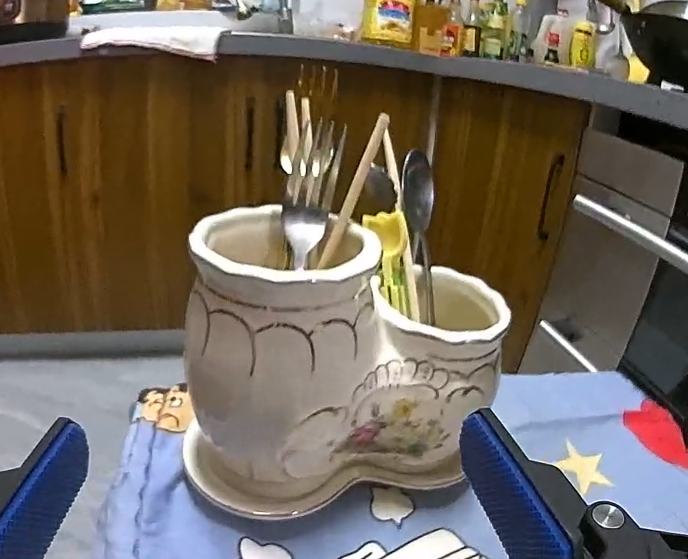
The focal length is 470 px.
Is the double ceramic utensil holder @ (337,366) in excess of 33 centimetres from the lens? Answer yes or no. Answer: No.
What's the length of the vector from the double ceramic utensil holder @ (337,366) to the spot at (599,351)? Reply in plain English. Answer: About 61.0 centimetres.
Next, the distance between the spot at (191,56) and the spot at (307,505). Reply in plain English. Answer: approx 87.2 centimetres
how far away is the spot at (307,505) from the camera in this shot
Reply in plain English. Answer: 22.7 centimetres, roughly.
I need the depth offset of the spot at (88,273) relative to the spot at (250,344), please. Reply in plain English. Answer: Estimated 80.0 centimetres.
